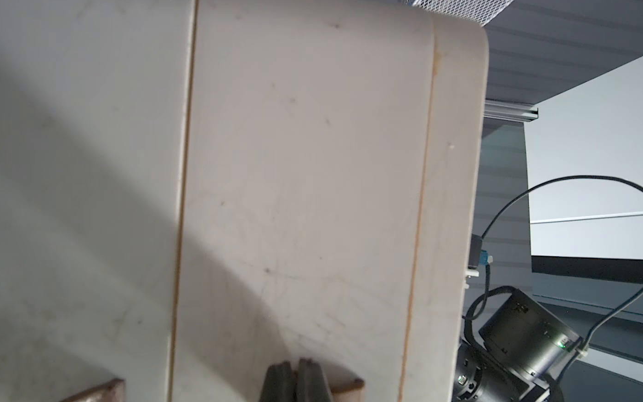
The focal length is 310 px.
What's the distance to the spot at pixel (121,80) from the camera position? 3.2 inches
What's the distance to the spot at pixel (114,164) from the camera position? 3.2 inches
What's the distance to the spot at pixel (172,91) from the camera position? 3.3 inches
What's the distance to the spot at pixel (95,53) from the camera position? 3.1 inches
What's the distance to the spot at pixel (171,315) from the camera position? 3.6 inches
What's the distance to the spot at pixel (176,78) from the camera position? 3.3 inches
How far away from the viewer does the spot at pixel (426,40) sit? 4.0 inches
